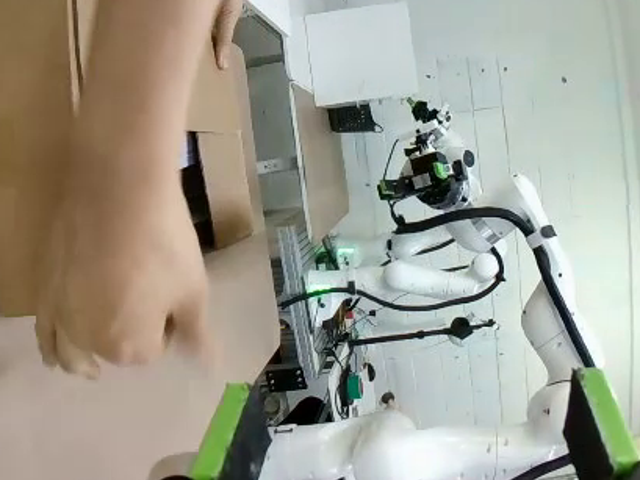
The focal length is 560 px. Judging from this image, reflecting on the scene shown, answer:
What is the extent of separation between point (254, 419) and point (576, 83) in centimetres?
311.2

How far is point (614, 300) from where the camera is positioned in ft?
9.461

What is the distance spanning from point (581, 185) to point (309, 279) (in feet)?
5.667

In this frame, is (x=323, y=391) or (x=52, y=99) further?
(x=323, y=391)

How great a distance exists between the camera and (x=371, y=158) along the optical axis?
3.203 metres

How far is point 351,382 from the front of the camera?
7.162ft

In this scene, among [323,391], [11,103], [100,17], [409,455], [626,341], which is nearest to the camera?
[100,17]

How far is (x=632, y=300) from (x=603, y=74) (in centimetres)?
129.3

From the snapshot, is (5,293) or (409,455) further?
(409,455)

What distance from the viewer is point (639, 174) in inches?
106.44

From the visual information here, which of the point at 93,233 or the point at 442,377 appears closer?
the point at 93,233

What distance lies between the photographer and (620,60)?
2650 millimetres

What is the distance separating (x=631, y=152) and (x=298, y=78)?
6.208 ft

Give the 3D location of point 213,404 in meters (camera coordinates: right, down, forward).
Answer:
(-0.149, 0.224, 0.748)

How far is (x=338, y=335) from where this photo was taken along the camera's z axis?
238.2 cm

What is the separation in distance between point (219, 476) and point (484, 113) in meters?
3.079

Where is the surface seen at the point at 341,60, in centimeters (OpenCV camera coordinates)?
(8.0, -73.5, 223.2)

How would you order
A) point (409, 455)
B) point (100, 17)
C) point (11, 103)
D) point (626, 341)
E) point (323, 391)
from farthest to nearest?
1. point (626, 341)
2. point (323, 391)
3. point (409, 455)
4. point (11, 103)
5. point (100, 17)

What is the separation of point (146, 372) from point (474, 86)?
2.753m

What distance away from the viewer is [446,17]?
2922 mm

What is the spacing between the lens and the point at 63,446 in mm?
421

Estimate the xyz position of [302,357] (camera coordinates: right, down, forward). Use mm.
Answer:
(-67, 427, 2030)

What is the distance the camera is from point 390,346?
3338mm
